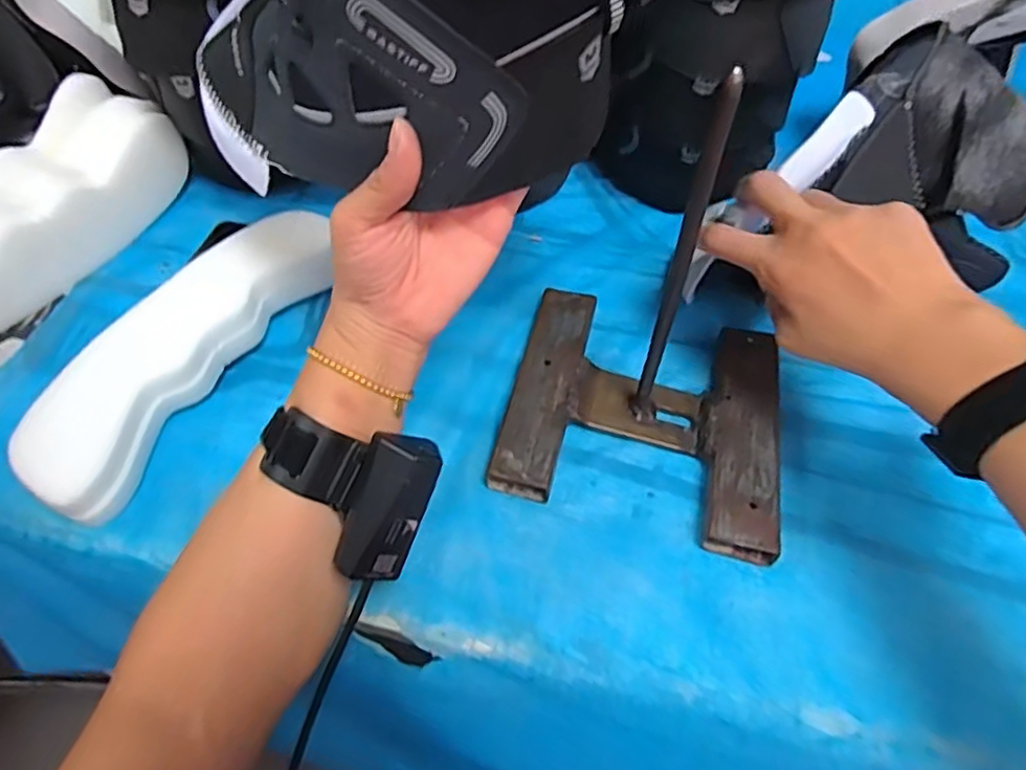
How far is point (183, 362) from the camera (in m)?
0.447
